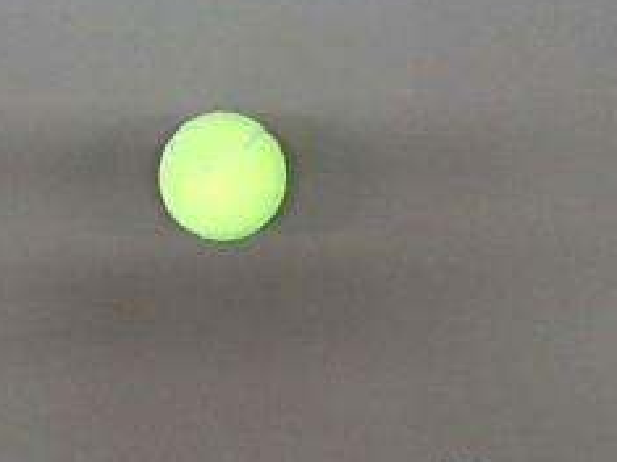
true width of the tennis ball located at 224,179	0.063 meters
